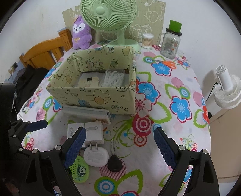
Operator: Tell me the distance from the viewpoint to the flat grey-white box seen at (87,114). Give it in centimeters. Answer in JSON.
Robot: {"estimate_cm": 18.6}
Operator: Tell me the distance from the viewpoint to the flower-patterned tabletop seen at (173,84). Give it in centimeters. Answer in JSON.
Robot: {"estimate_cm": 27.0}
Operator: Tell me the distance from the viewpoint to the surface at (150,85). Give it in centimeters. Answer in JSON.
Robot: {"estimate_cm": 27.0}
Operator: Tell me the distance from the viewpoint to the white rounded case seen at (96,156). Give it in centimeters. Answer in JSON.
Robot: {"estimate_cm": 16.1}
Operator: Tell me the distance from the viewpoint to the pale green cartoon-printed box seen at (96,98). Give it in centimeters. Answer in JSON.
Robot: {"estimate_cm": 16.3}
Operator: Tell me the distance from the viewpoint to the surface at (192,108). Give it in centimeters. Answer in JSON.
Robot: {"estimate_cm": 22.1}
